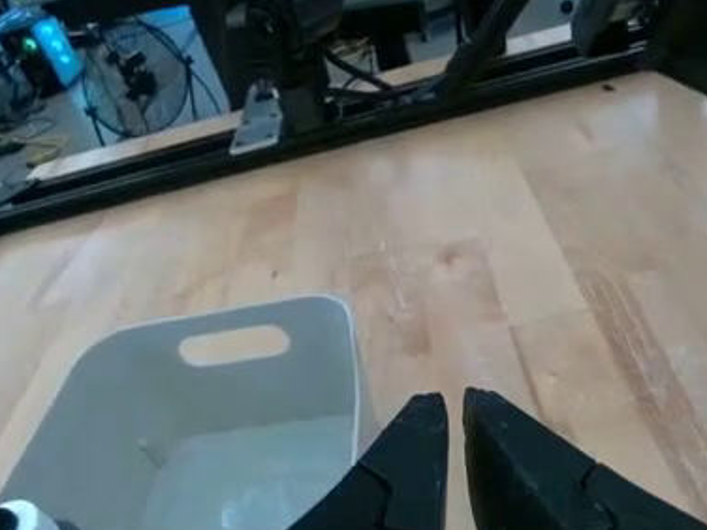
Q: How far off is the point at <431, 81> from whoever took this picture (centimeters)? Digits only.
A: 59.7
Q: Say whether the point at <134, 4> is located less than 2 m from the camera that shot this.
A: yes
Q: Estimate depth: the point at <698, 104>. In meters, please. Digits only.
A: 0.487
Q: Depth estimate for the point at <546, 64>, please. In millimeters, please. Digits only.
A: 611
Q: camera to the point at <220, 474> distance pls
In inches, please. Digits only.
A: 12.5
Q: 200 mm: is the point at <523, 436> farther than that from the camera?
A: no
